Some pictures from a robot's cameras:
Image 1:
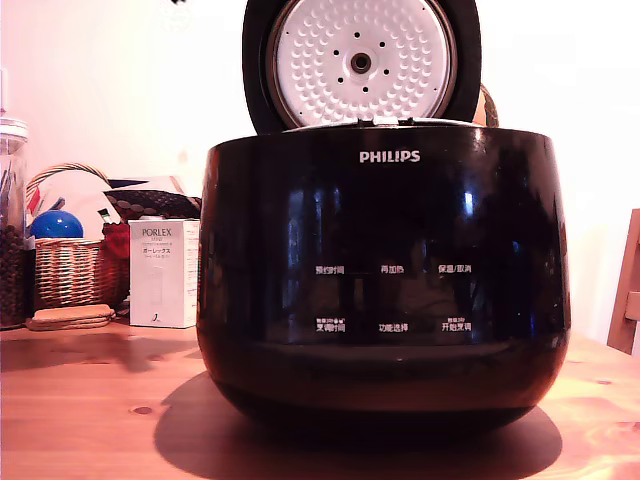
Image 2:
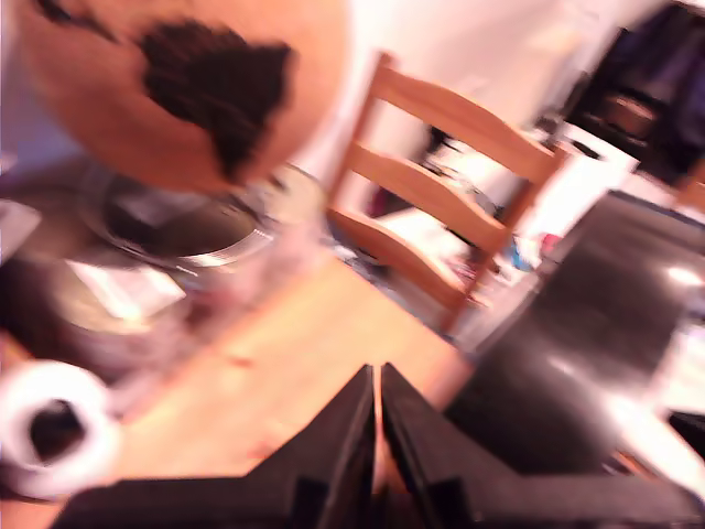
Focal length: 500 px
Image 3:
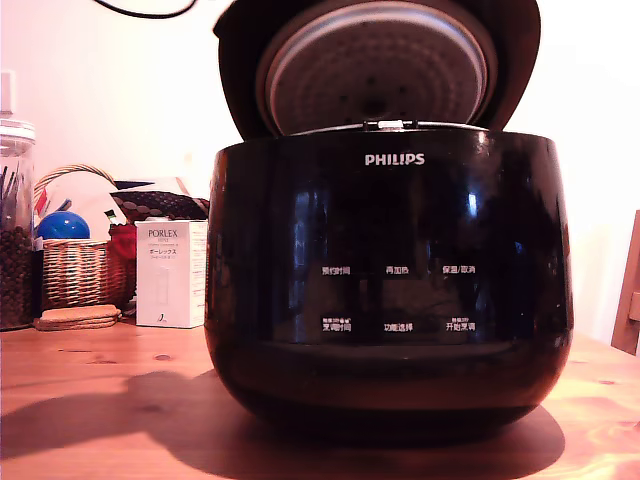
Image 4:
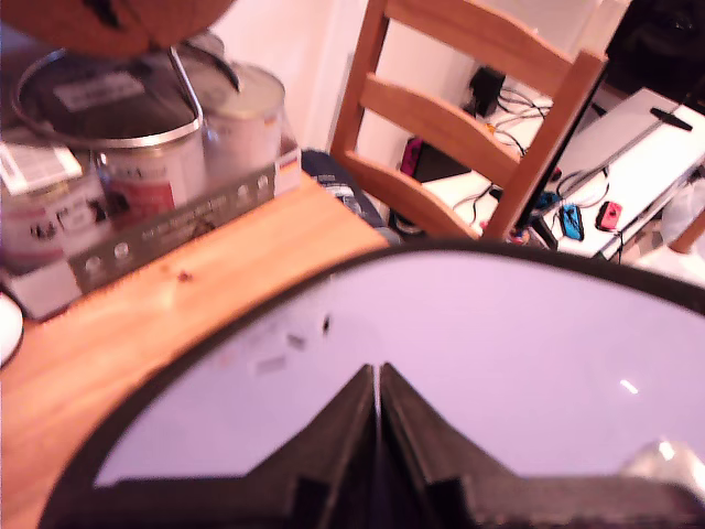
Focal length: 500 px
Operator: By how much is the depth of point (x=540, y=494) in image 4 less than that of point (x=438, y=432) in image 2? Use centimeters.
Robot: 3.8cm
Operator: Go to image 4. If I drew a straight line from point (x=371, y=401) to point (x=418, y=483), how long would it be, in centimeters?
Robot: 3.2cm
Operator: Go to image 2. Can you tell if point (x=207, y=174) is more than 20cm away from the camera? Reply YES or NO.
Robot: YES
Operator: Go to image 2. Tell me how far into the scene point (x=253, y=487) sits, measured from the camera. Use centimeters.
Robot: 5.7cm
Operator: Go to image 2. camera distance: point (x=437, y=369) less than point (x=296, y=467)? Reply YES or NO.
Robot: NO
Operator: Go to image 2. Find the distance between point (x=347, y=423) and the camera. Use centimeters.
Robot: 9.7cm
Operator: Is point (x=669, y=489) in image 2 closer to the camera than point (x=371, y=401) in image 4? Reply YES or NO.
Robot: YES
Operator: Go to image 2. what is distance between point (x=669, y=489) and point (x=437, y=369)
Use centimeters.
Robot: 57.4cm
